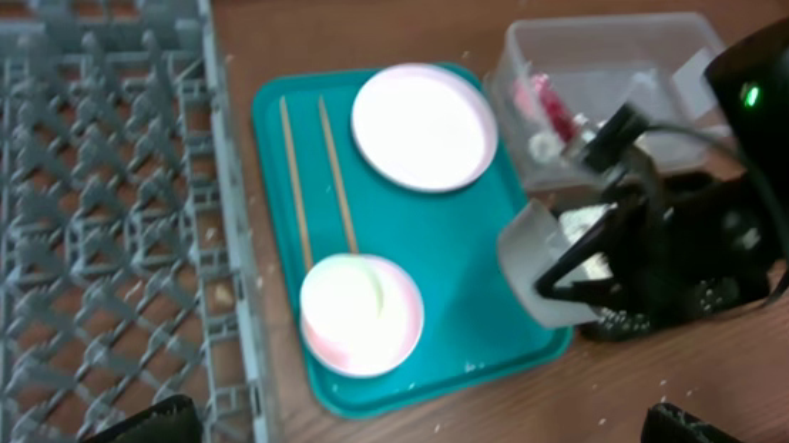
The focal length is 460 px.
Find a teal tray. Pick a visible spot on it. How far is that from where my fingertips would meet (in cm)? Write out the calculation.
Where the fingertips would meet: at (418, 421), depth ~ 9.5 cm
Teal tray: at (483, 342), depth ~ 52.2 cm
Forward = object depth - fingertip depth = 52.2 - 9.5 = 42.7 cm
Right of the fingertips ~ 6.9 cm
Down from the fingertips ~ 6.2 cm
Distance = sqrt(forward**2 + right**2 + down**2) = sqrt(42.7**2 + 6.9**2 + 6.2**2) = 43.7 cm
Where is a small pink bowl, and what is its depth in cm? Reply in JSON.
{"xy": [395, 332], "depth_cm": 45.8}
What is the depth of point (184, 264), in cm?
47.6
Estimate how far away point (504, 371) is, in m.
0.504
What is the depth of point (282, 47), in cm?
60.5
